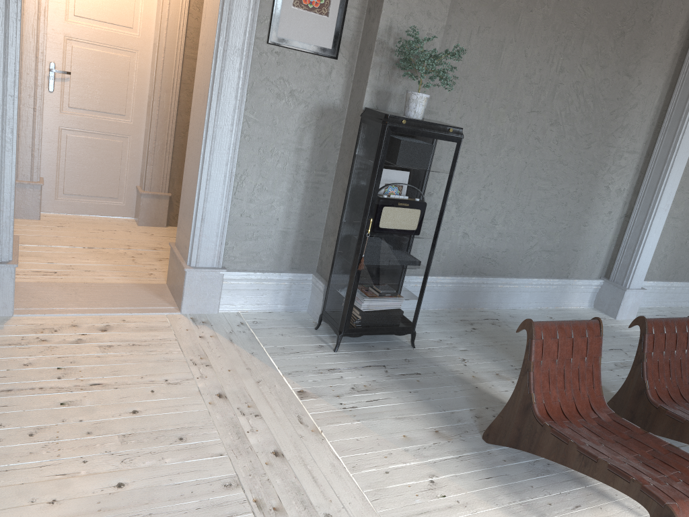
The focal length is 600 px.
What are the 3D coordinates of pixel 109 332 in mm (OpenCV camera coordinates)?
(-1458, 415, 3329)

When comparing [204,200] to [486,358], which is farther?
[486,358]

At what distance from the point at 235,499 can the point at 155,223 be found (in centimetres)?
351

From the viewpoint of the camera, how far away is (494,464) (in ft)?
9.50

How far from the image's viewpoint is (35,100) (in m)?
4.56

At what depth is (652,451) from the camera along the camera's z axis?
8.71 ft

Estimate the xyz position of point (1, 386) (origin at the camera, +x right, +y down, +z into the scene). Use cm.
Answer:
(-165, 57, 267)

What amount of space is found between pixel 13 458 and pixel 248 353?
137cm

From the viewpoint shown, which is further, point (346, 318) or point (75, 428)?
point (346, 318)

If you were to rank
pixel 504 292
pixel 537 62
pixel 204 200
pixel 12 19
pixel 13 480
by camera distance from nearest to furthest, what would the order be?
pixel 13 480, pixel 12 19, pixel 204 200, pixel 537 62, pixel 504 292

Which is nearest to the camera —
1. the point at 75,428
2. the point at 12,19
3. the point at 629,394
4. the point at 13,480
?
the point at 13,480

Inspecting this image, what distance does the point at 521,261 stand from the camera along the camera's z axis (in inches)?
200

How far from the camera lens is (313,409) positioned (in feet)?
9.91

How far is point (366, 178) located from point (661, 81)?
3.19m

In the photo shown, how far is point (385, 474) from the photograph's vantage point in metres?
2.65

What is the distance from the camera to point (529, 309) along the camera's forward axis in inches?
207

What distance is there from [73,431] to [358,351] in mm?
1744

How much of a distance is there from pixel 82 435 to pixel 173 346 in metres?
0.91

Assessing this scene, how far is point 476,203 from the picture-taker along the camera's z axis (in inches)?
182

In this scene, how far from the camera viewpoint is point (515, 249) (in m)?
5.00

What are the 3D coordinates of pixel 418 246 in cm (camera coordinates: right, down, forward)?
(30, -7, 372)

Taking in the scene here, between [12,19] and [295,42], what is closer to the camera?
[12,19]

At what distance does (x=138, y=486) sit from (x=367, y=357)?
1.71 meters
